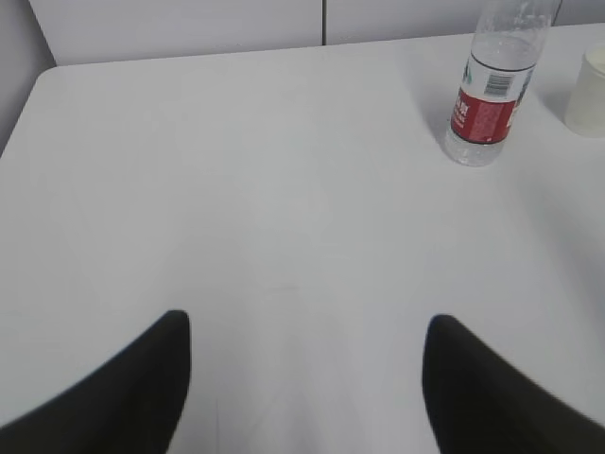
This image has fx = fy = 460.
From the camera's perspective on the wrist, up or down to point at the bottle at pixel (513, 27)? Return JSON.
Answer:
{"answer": "up"}
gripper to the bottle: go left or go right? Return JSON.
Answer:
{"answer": "right"}
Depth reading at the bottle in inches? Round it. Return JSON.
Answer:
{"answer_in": 16}
